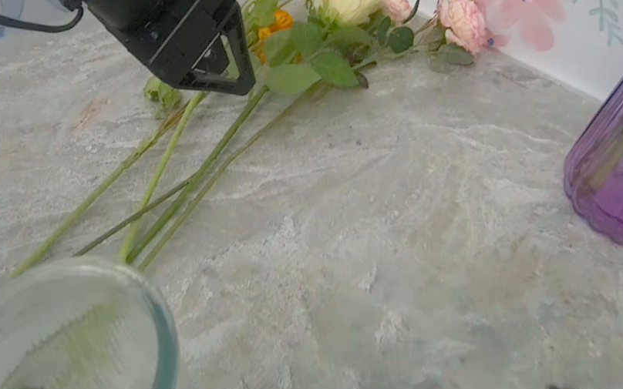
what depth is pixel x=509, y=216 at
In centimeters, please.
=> around 44.0 centimetres
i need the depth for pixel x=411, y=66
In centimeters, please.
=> around 57.3 centimetres
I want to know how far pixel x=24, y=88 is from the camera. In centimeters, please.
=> around 53.5 centimetres
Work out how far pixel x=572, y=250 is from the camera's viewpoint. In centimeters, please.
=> around 42.2 centimetres
